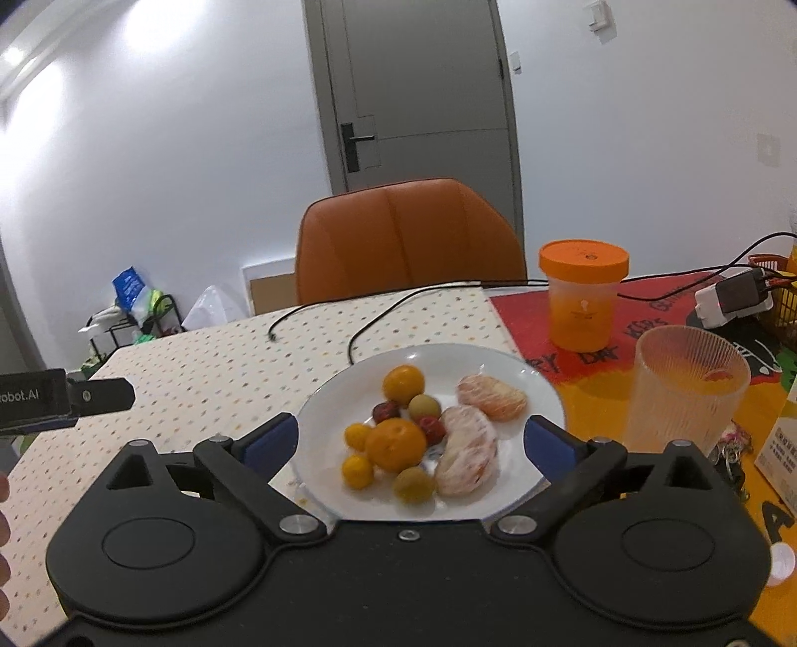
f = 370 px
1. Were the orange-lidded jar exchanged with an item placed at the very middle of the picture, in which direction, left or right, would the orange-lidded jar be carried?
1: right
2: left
2
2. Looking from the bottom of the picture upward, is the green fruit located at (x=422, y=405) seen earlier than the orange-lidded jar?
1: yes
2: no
1
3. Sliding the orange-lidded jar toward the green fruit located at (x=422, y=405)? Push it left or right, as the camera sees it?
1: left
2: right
1
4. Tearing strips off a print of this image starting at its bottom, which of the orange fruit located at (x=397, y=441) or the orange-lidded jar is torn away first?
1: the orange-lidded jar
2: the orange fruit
2
